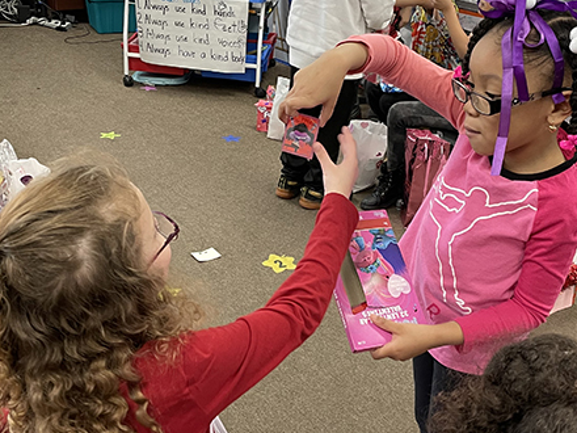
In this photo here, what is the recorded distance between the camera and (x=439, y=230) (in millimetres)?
1353

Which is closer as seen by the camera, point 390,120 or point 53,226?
point 53,226

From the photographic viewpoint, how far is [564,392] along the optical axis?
77cm

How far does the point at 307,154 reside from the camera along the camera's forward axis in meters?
1.23

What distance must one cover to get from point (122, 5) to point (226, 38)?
68.4 inches

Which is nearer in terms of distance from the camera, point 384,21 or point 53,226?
point 53,226

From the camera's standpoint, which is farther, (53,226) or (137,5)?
(137,5)

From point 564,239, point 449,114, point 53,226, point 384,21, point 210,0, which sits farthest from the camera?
point 210,0

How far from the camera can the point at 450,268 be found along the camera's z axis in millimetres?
1327

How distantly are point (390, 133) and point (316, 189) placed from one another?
430 mm

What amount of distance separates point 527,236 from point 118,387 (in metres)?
0.70

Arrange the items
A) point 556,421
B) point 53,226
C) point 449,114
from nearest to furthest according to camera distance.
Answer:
point 556,421 → point 53,226 → point 449,114

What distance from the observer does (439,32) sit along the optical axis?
11.1 feet

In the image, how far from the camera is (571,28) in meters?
1.16

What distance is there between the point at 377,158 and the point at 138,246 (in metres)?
2.76

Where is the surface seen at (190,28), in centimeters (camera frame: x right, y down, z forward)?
(-60, -115, 464)

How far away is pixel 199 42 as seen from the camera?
15.3 feet

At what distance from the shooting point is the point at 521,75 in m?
1.13

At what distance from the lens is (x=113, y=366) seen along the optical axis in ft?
3.07

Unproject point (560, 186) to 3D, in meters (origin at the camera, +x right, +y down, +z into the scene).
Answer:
(0.44, -0.05, 1.23)

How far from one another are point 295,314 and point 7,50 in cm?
504

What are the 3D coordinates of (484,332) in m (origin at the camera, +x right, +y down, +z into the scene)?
(0.32, 0.19, 1.23)

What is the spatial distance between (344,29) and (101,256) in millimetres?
2508
